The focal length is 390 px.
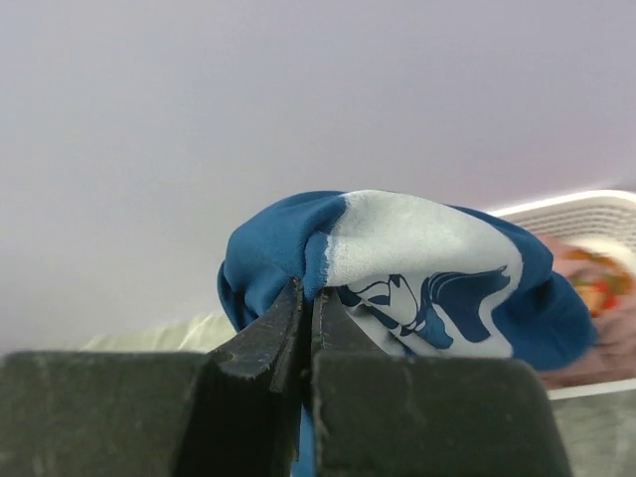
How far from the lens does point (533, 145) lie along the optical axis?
43.9 cm

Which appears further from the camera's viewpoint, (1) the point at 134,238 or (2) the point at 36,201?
(1) the point at 134,238

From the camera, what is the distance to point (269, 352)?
0.254 feet

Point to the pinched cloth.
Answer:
(397, 268)

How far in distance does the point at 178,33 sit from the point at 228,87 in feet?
0.20

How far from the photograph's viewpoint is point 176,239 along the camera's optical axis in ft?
1.76

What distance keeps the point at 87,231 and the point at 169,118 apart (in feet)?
0.76

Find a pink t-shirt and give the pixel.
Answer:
[596, 309]

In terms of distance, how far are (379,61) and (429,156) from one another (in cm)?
13.5

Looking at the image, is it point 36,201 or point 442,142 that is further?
point 36,201

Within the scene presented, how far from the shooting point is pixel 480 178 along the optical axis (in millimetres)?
477

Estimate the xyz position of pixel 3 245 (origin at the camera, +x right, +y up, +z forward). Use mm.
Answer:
(-440, -13, 527)

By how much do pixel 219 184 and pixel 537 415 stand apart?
0.46 meters

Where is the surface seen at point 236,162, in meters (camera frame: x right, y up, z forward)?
(-0.100, 0.082, 0.433)

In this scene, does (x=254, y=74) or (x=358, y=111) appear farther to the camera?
(x=358, y=111)

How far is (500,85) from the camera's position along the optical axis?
37.6cm

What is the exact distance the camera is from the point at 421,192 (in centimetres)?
49.1

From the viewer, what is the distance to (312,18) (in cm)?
31.6

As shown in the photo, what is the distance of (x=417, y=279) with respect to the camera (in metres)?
0.16
